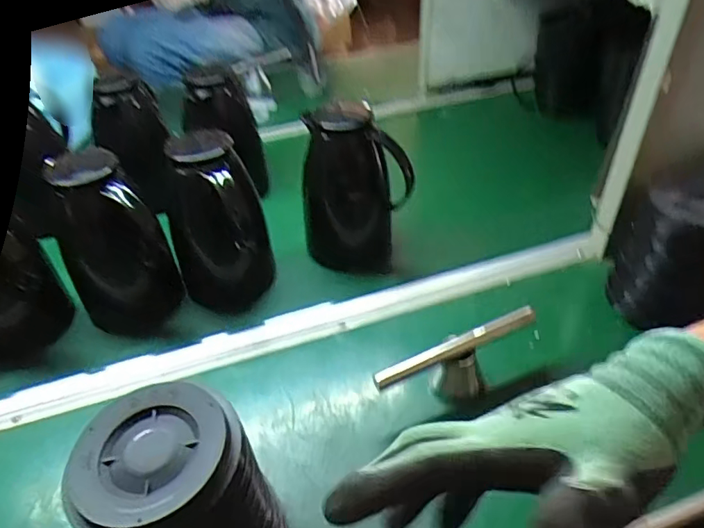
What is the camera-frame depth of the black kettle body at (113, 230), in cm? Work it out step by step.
Edges: (66, 152), (147, 334)
True size parallel to the image plane ≈ 25.0 cm
Size in the image = √((147 − 66)² + (334 − 152)²) = 199 px
Focal length ≈ 540 px
Distance from the camera = focal length × true size ÷ size in the image = 540 × 25.0 ÷ 199 = 67.8 cm
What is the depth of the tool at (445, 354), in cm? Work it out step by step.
Edges: (378, 391), (535, 316)
True size parallel to the image plane ≈ 19.4 cm
Size in the image = √((535 − 378)² + (391 − 316)²) = 174 px
Distance from the camera = focal length × true size ÷ size in the image = 540 × 19.4 ÷ 174 = 60.2 cm
